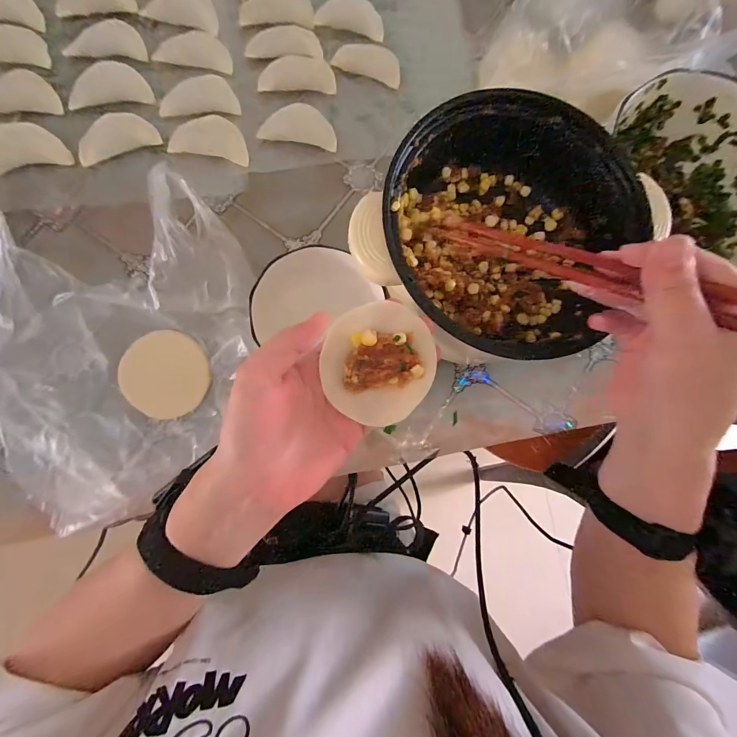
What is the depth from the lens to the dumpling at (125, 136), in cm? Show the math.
Opposite edges: (78, 157), (159, 132)
Real size across the view ≈ 8.2 cm
Size in the image = √((159 - 78)² + (157 - 132)²) = 85 px
Focal length ≈ 340 px
Depth = focal length · real size / size in the image = 340 · 8.2 / 85 = 32.8 cm
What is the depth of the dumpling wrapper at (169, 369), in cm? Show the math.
Opposite edges: (116, 375), (211, 375)
Real size across the view ≈ 8.8 cm
Size in the image = 211 - 116 = 95 px
Depth = focal length · real size / size in the image = 340 · 8.8 / 95 = 31.5 cm
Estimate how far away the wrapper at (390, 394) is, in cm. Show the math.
Opposite edges: (378, 301), (378, 428)
Real size across the view ≈ 8.1 cm
Size in the image = 428 - 301 = 127 px
Depth = focal length · real size / size in the image = 340 · 8.1 / 127 = 21.7 cm
